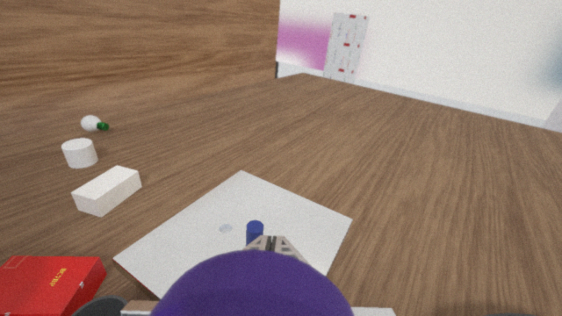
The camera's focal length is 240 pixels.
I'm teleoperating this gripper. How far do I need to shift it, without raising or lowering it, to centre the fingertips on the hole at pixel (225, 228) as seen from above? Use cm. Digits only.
6.8
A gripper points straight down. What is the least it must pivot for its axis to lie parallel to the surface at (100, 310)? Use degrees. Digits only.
4
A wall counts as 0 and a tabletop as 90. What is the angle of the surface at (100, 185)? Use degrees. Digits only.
90
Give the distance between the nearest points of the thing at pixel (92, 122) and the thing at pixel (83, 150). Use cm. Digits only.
6.0
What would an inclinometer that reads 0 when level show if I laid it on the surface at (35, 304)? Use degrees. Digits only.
0
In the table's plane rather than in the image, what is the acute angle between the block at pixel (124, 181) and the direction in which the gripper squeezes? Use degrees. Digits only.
76
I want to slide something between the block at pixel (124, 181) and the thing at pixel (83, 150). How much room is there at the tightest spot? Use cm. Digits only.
5.7
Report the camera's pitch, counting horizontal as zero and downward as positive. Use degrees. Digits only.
30
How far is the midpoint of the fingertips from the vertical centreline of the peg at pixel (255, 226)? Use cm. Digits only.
3.7
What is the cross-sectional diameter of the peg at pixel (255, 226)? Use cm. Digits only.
1.4
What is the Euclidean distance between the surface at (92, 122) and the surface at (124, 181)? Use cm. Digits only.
18.0
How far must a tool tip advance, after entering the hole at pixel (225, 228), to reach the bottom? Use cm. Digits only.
0.4
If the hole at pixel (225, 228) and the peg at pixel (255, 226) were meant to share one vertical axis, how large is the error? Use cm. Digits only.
3.4
